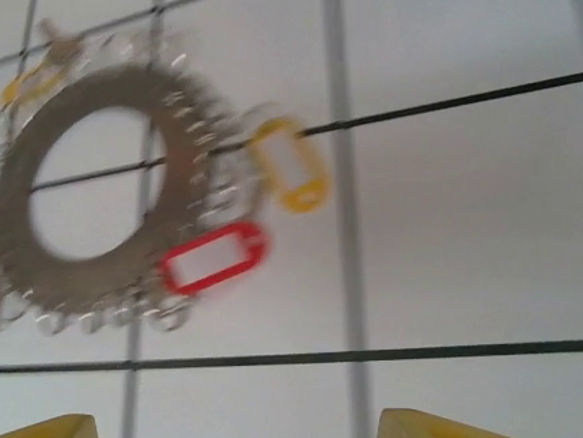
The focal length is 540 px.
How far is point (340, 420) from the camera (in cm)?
19.6
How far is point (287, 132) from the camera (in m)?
0.245
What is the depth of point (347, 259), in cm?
21.5
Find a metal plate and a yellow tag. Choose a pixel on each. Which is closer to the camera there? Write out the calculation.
Metal plate: pixel (57, 283), depth ≈ 27.0 cm
Yellow tag: pixel (290, 161), depth ≈ 23.9 cm
Compare the depths: 23.9 < 27.0
Closer: yellow tag
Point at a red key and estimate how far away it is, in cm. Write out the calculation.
Position in the image: (227, 252)
Edges: (164, 279), (265, 236)
Size in the image = √((265 − 164)² + (279 − 236)²) = 110 px
Physical size ≈ 5.1 cm
Distance from the camera = focal length × physical size ÷ size in the image = 540 × 5.1 ÷ 110 = 25.0 cm
